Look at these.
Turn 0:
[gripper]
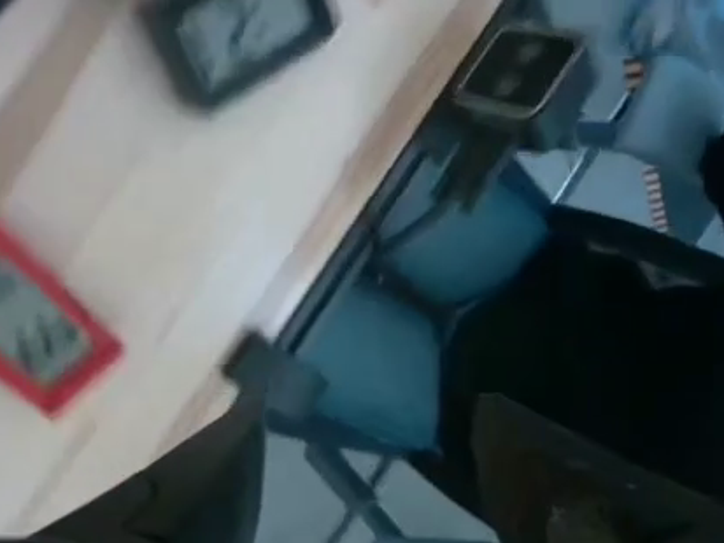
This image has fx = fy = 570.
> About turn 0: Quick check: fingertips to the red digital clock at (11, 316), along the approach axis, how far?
7.0 cm
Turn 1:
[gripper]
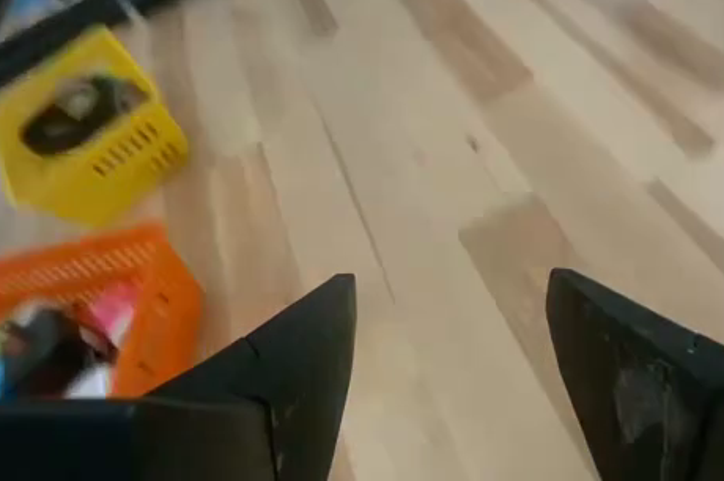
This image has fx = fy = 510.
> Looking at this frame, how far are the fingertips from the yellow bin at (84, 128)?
37.9 cm
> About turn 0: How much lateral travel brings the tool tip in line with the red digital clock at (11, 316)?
Left by 10.8 cm
